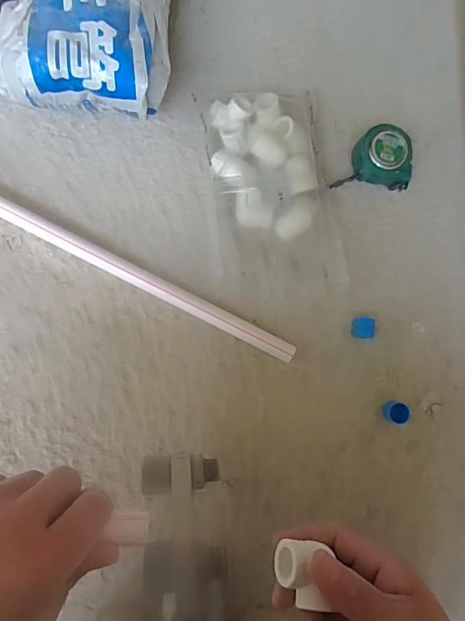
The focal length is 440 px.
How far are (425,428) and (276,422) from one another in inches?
6.61

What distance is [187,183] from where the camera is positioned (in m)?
0.52

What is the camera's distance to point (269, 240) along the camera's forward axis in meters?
0.50

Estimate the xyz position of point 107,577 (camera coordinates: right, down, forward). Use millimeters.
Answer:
(-128, 273, 445)

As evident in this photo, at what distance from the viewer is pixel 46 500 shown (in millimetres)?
237

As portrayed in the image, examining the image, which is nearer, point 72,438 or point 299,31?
point 72,438

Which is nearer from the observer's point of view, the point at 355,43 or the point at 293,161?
the point at 293,161

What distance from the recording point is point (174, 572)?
1.224 feet

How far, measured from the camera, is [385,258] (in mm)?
514

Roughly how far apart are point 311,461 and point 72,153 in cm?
44.7

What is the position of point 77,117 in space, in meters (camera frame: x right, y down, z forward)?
(-0.187, -0.232, 0.525)

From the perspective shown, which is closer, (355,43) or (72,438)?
(72,438)

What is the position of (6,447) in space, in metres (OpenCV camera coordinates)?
(-0.239, 0.145, 0.461)

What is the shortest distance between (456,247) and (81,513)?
0.48m

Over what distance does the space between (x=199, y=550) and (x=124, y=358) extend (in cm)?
20.7

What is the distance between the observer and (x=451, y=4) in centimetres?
57.9

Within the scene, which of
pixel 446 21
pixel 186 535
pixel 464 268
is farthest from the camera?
pixel 446 21

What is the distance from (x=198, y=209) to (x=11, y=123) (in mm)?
246

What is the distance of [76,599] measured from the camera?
444 millimetres

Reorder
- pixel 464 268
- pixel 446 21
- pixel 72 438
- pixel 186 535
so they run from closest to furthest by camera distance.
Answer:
pixel 186 535, pixel 72 438, pixel 464 268, pixel 446 21

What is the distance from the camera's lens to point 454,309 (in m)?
0.51

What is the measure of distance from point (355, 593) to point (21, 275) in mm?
438

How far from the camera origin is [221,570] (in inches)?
15.27
